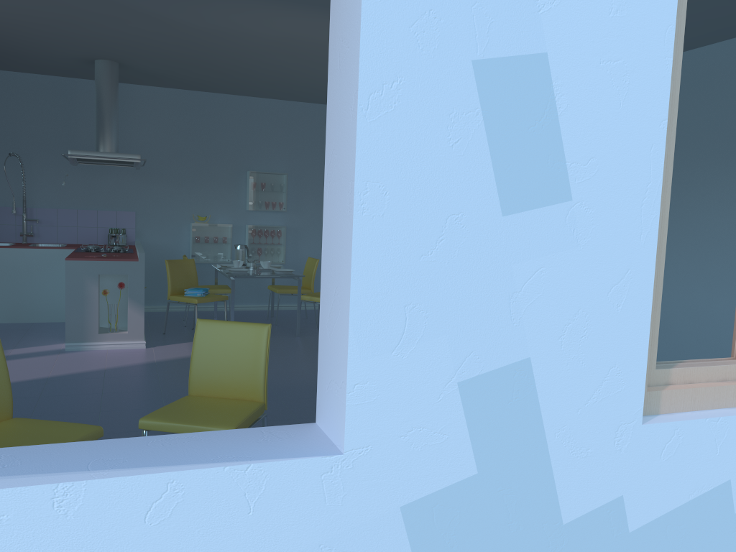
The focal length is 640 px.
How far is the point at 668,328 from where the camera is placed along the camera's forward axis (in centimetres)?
460

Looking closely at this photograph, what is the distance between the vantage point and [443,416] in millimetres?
1339

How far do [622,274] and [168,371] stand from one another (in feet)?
12.6

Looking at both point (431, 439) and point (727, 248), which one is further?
point (727, 248)

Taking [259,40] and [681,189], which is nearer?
[681,189]

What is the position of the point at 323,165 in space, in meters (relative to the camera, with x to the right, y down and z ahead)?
(-0.55, -1.35, 7.77)

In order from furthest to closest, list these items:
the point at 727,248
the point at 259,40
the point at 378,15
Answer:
the point at 259,40, the point at 727,248, the point at 378,15

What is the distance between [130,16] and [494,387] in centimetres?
416

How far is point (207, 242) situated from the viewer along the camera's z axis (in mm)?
7222

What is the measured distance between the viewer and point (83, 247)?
6.38 meters

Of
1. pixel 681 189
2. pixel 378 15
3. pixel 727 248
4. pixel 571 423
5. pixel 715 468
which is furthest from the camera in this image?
pixel 681 189

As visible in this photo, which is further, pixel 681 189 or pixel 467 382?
pixel 681 189

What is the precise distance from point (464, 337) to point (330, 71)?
63cm

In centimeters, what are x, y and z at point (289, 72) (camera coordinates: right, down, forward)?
(-74, -192, 601)

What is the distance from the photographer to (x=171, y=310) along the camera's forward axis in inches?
288

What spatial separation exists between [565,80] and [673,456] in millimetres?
954

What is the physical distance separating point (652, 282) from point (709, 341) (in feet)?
10.5

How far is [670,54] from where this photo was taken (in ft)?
4.76

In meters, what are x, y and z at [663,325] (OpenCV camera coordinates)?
(2.15, 0.36, 4.64)

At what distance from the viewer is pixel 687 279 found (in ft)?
14.6

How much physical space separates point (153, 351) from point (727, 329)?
4251 millimetres

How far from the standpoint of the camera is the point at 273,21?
4.44 m

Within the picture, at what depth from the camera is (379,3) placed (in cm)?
120
